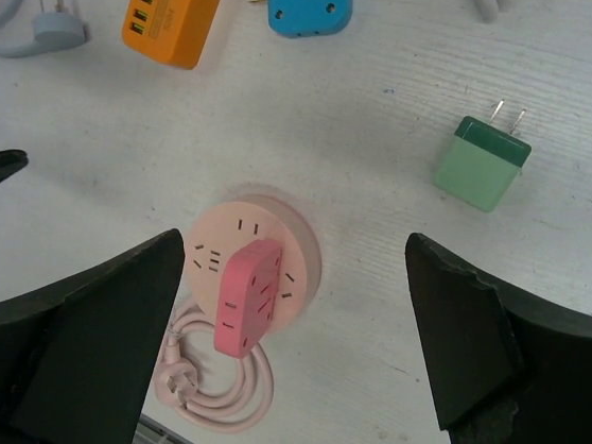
If this picture were rotated 180 degrees, would the grey plug located at (56, 32) end up to the right or left of the pink plug located at (249, 295)?
Right.

To make the centring error on the grey plug located at (56, 32) worse, should the camera be rotated right or left?
Right.

